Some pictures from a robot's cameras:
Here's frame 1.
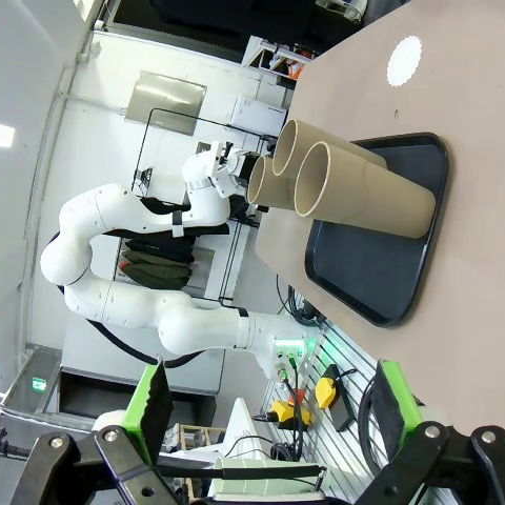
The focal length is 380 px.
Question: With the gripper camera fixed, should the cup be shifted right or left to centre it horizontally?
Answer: Left.

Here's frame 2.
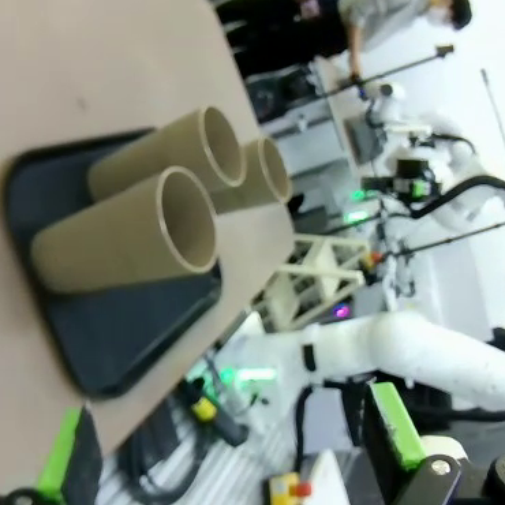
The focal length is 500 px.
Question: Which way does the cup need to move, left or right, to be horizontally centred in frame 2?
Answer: Right.

